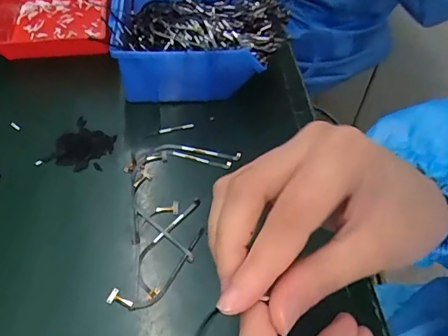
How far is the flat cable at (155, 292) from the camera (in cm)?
31.1
